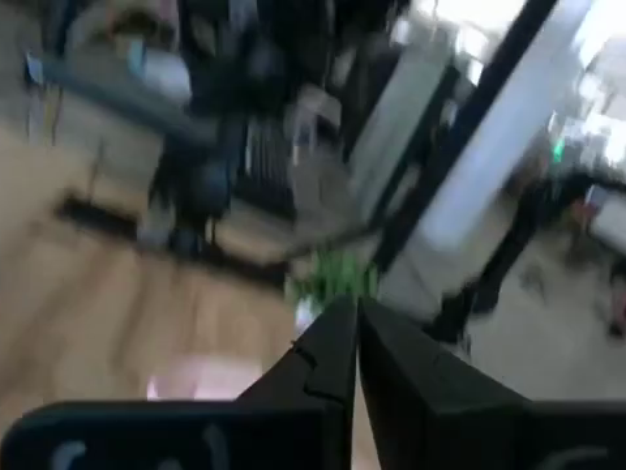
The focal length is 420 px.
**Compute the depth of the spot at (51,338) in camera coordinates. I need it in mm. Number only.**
483

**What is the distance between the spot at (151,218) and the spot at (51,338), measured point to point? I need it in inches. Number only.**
12.4

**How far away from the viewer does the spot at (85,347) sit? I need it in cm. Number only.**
49.4

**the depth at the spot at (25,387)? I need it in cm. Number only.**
42.5

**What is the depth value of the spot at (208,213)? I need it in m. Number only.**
0.759

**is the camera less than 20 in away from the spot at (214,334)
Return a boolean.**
false

